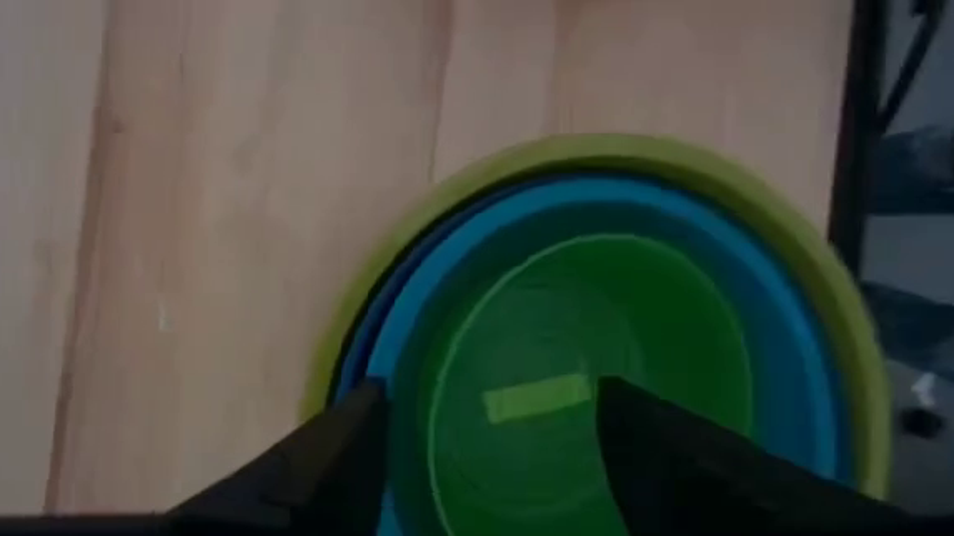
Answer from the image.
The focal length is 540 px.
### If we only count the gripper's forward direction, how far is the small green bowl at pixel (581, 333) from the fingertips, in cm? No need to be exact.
10

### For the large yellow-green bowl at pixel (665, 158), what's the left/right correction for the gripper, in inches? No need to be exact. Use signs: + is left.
-2

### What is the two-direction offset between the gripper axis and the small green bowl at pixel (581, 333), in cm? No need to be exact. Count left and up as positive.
-4, -3

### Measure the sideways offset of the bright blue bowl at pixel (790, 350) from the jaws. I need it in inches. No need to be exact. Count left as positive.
-4

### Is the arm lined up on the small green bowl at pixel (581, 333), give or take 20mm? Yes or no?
No

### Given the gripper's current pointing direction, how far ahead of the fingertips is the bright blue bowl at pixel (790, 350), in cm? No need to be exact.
6

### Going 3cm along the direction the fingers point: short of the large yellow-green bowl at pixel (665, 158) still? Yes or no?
Yes

